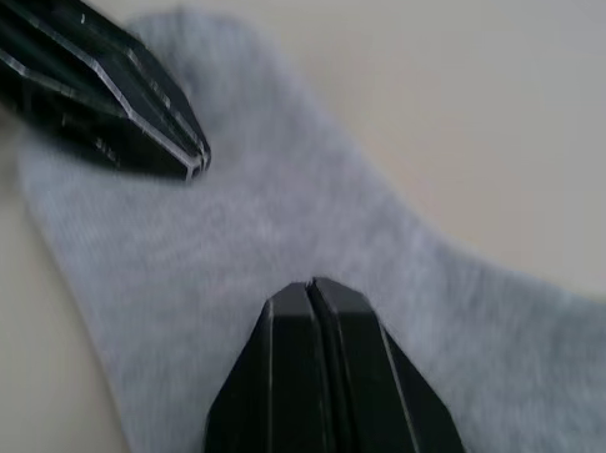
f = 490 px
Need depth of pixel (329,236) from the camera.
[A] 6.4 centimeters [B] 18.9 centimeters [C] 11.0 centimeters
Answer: [C] 11.0 centimeters
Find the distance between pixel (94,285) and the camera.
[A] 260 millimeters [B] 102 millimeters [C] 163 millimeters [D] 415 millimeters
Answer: [B] 102 millimeters
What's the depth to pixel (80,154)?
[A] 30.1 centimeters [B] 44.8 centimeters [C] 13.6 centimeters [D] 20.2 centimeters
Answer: [C] 13.6 centimeters
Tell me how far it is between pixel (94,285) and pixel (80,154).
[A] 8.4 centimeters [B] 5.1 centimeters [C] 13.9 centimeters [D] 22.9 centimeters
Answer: [B] 5.1 centimeters
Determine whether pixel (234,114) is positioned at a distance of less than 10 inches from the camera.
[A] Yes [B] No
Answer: [A] Yes
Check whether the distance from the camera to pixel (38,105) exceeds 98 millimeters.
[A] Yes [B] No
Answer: [A] Yes
